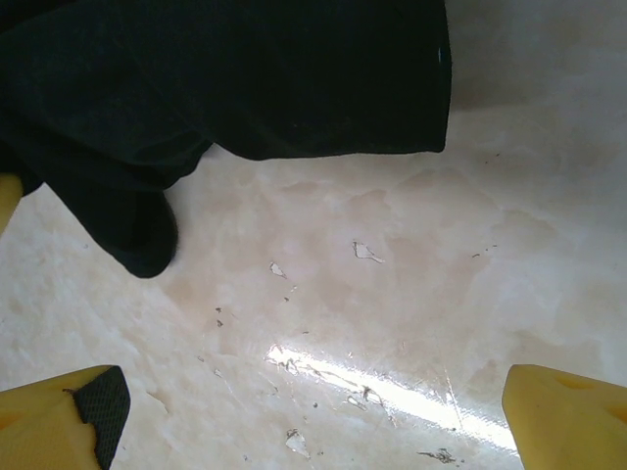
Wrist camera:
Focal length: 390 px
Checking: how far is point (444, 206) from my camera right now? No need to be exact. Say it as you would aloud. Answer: Seventeen centimetres
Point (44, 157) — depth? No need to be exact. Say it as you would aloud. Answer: Eighteen centimetres
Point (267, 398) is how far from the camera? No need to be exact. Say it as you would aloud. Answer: Twenty-two centimetres
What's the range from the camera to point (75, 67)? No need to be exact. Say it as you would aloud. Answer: Fourteen centimetres
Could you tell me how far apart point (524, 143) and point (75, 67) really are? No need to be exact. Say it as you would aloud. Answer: Seventeen centimetres
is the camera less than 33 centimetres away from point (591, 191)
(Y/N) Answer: Y
